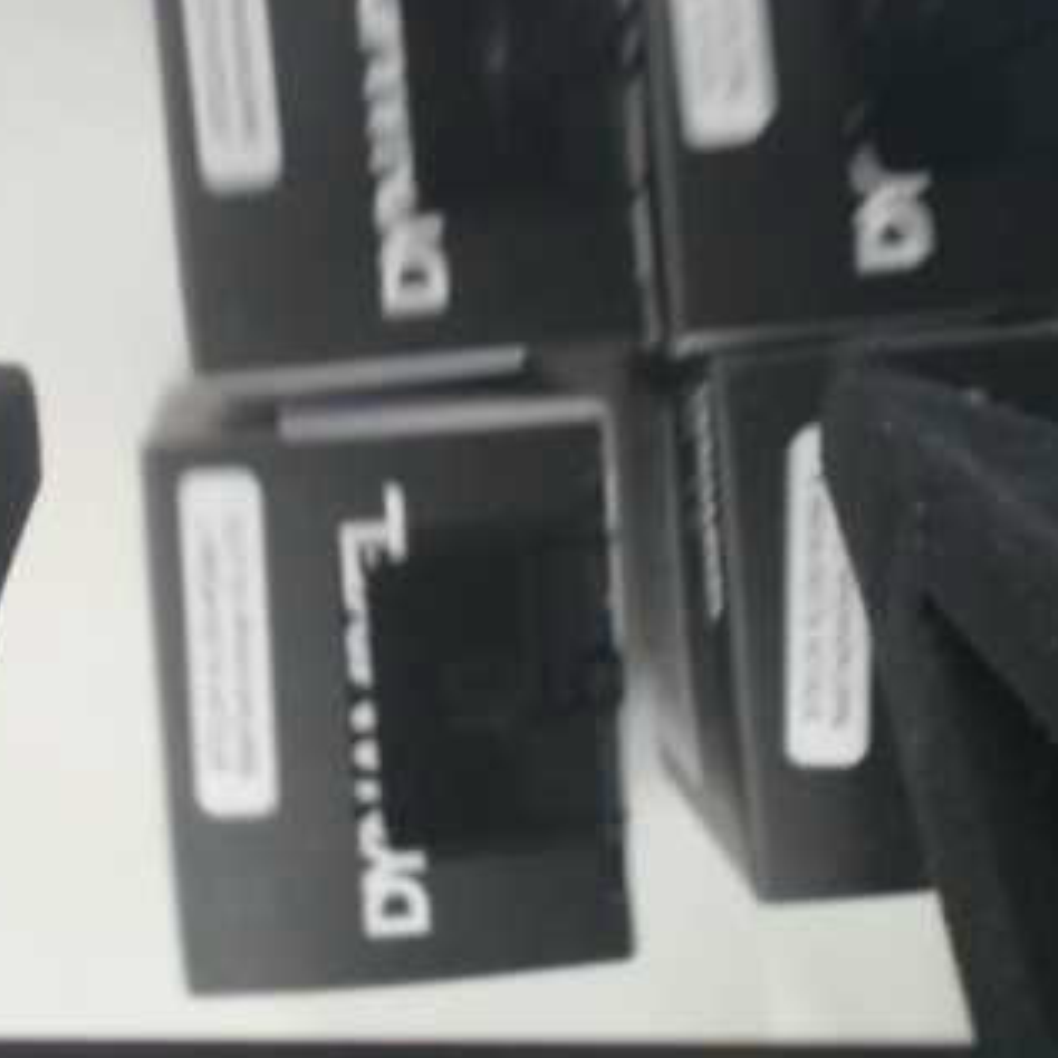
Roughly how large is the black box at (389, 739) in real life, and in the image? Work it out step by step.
Real size ≈ 6.0 cm
Opposite edges: (374, 401), (400, 980)
Apparent size = sqrt((400 - 374)^2 + (980 - 401)^2) = 580 px
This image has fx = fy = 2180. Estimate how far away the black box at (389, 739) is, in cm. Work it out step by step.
Distance from the camera = focal length * real size / apparent size = 2180 * 6.0 / 580 = 22.6 cm
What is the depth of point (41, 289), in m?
0.27
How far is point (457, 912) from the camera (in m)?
0.23
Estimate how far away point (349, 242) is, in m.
0.22
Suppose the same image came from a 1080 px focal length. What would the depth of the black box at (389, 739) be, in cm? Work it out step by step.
Distance from the camera = focal length * real size / apparent size = 1080 * 6.0 / 580 = 11.2 cm
